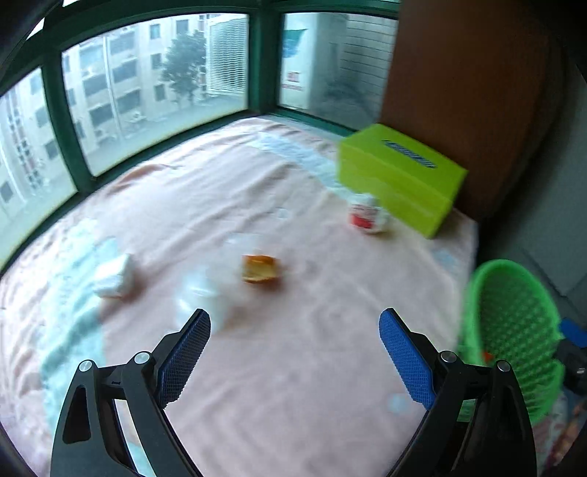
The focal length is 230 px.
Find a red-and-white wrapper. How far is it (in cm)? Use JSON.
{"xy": [367, 218], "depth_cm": 30.2}
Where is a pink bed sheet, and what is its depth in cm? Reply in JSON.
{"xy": [294, 367], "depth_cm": 20.5}
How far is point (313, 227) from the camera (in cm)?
33.1
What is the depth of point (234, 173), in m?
0.419
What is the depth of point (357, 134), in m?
0.362
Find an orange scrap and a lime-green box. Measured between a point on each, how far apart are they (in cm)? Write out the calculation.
Orange scrap: pixel (259, 269), depth ~ 25.3 cm
Lime-green box: pixel (400, 176), depth ~ 30.1 cm
Gap in the image plane ~ 24.0 cm
Depth gap = 30.1 - 25.3 = 4.8 cm
Straight-line distance = sqrt(gap in the image plane**2 + depth gap**2) = sqrt(24.0**2 + 4.8**2) = 24.5 cm
